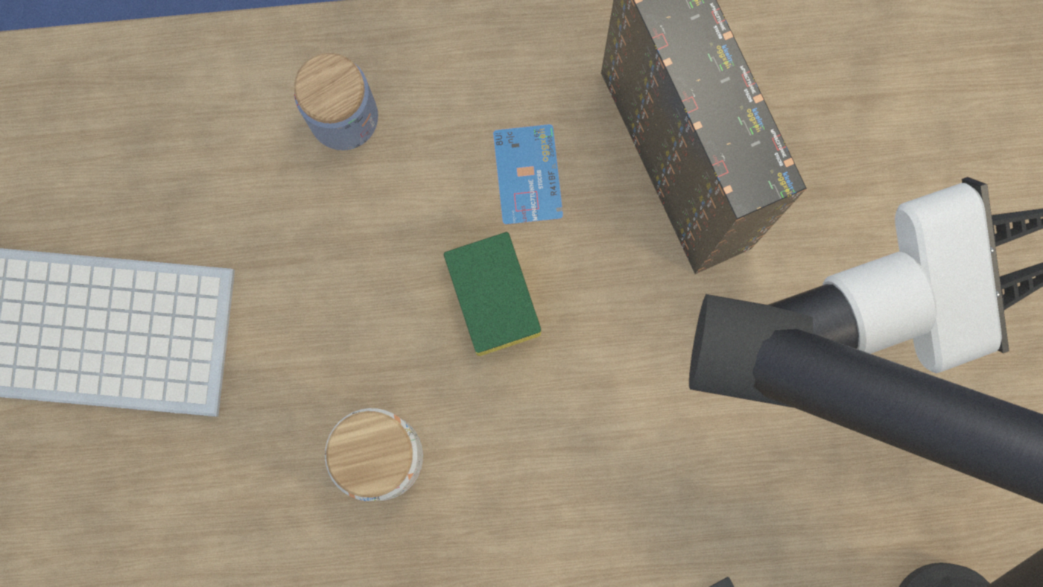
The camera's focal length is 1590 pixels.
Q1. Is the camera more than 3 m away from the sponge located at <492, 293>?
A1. No.

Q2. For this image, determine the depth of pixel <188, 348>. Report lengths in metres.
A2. 1.38 m.

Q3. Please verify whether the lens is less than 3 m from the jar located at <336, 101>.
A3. Yes.

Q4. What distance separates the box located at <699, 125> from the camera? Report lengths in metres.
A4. 1.13 m.

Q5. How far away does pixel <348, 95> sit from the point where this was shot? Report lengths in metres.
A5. 1.31 m.

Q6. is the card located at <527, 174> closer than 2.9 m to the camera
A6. Yes.

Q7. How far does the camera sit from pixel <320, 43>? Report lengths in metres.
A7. 1.44 m.

